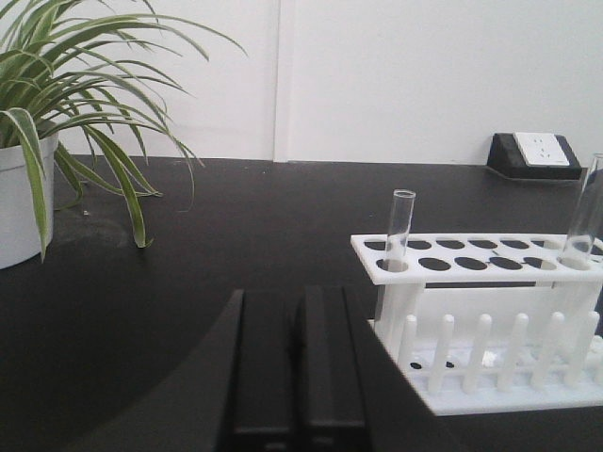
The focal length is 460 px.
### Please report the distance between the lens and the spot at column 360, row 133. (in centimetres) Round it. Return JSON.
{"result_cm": 92}

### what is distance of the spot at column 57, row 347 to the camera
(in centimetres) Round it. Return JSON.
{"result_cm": 38}

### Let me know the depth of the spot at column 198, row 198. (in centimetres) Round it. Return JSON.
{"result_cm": 70}

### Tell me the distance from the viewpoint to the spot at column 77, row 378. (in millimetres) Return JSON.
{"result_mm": 349}

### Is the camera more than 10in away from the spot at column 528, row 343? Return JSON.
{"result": true}

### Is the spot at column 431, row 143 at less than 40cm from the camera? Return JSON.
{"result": false}

